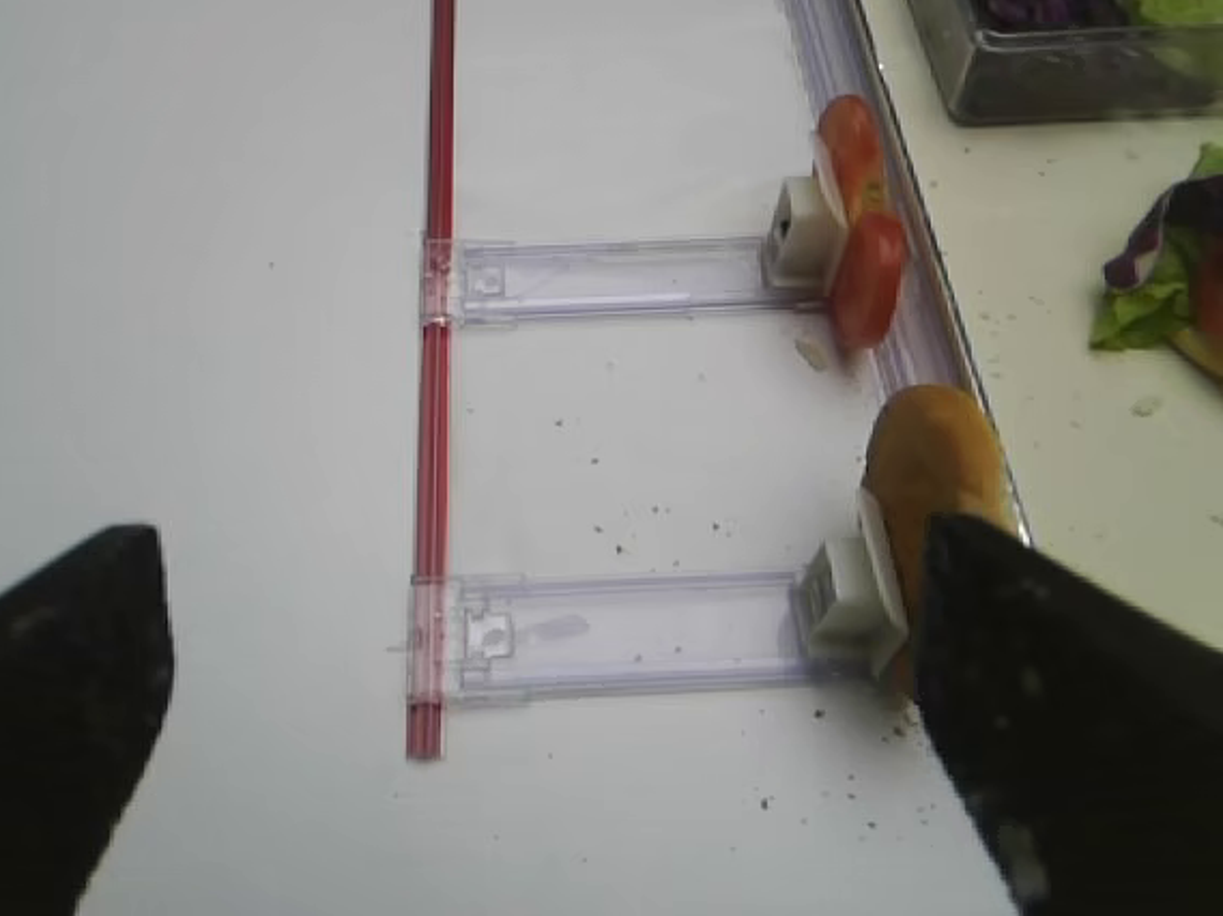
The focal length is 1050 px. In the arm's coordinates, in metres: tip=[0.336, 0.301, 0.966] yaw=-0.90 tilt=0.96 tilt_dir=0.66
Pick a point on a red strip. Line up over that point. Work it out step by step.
Red strip: at (433, 463)
Going straight down, the gripper lands at: (526, 863)
Gap right in the picture ~ -0.032 m
Gap up in the picture ~ 0.125 m
Picture right, in the arm's axes = (cos(yaw), sin(yaw)) = (cos(-0.90), sin(-0.90)) = (0.622, -0.783)
Picture up, in the arm's axes = (-sin(yaw), cos(yaw)) = (0.783, 0.622)
Move = gap right * picture right + gap up * picture up = -0.032 * (0.622, -0.783) + 0.125 * (0.783, 0.622) = (0.078, 0.103) m
Goal = tip + move = (0.336, 0.301) + (0.078, 0.103) = (0.414, 0.404) m
Distance to move = sqrt(0.078**2 + 0.103**2) = 0.129 m
Lined up to begin with (within 0.02 m)? 0.129 >= 0.02, so no
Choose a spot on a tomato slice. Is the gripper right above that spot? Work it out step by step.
Tomato slice: at (862, 302)
Going straight down, the gripper lands at: (526, 863)
Gap right in the picture ~ 0.112 m
Gap up in the picture ~ 0.162 m
Picture right, in the arm's axes = (cos(yaw), sin(yaw)) = (cos(-0.90), sin(-0.90)) = (0.622, -0.783)
Picture up, in the arm's axes = (-sin(yaw), cos(yaw)) = (0.783, 0.622)
Move = gap right * picture right + gap up * picture up = 0.112 * (0.622, -0.783) + 0.162 * (0.783, 0.622) = (0.197, 0.013) m
Goal = tip + move = (0.336, 0.301) + (0.197, 0.013) = (0.533, 0.314) m
Distance to move = sqrt(0.197**2 + 0.013**2) = 0.197 m
Lined up (within 0.02 m)? 0.197 >= 0.02, so no
